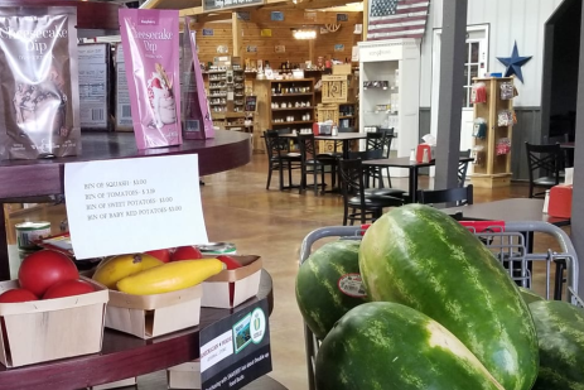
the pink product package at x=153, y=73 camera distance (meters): 1.87
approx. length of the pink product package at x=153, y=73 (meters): 0.19
